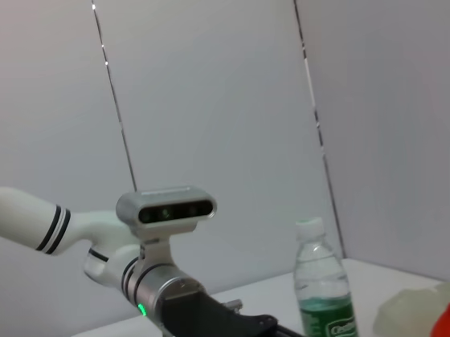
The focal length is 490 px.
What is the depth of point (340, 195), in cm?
100.4
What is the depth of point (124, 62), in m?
0.917
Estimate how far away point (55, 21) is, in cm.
88.0
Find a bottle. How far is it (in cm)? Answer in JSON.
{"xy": [327, 317], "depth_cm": 52.3}
